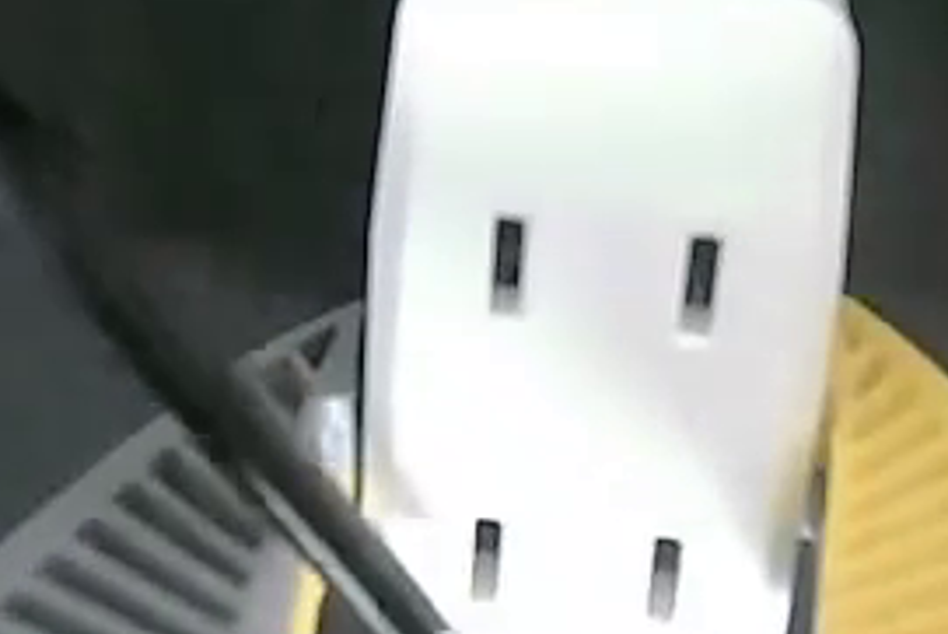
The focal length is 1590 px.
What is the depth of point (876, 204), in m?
0.131
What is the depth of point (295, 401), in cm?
11.3
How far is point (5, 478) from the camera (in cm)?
13.3
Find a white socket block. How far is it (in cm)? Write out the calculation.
Pixel: (620, 117)
Edges: (376, 217), (842, 267)
Apparent span = sqrt((842 - 376)**2 + (267 - 217)**2) = 469 px
Real span ~ 3.2 cm
Depth = focal length * real span / apparent span = 1590 * 3.2 / 469 = 10.8 cm
